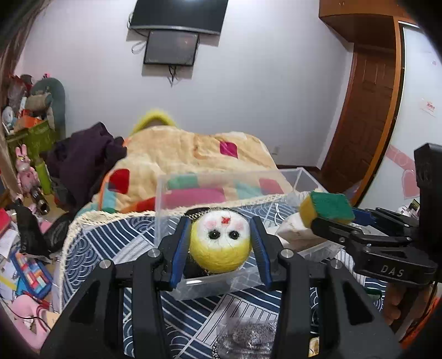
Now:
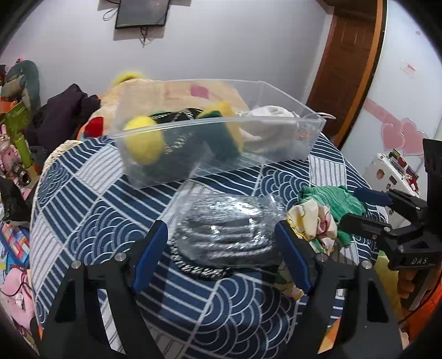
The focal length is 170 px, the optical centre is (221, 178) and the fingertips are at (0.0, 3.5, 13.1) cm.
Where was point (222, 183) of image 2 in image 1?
[257, 296]
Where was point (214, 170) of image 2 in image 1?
[251, 283]
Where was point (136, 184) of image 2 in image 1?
[178, 295]
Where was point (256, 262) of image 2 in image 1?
out of view
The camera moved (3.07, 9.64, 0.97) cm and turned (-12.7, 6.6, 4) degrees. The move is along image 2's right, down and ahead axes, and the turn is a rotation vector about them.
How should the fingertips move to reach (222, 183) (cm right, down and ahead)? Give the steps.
Match in image 1: (257, 296)
Lens distortion: too large to triangulate
Depth by eye: about 19.0 cm
Right of the camera = (x - centre x) * depth / focal length = (222 - 221) * 19.0 / 170 = 0.1 cm
Down from the camera = (y - centre y) * depth / focal length = (183 - 178) * 19.0 / 170 = 0.6 cm
Offset = (right, down, depth) - fingertips = (0.1, 0.6, 19.0) - (0.0, 3.5, 13.1) = (0.1, -2.9, 5.9) cm
Would the fingertips close on that exact spot? no
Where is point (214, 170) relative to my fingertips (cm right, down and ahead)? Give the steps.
Match in image 1: (251, 283)
Lens distortion: too large to triangulate
Depth by eye: about 19.3 cm
Right of the camera = (x - centre x) * depth / focal length = (214 - 221) * 19.3 / 170 = -0.8 cm
Down from the camera = (y - centre y) * depth / focal length = (170 - 178) * 19.3 / 170 = -0.9 cm
Offset = (right, down, depth) - fingertips = (-0.8, -0.9, 19.3) - (0.0, 3.5, 13.1) = (-0.8, -4.4, 6.2) cm
Would the fingertips close on that exact spot? no
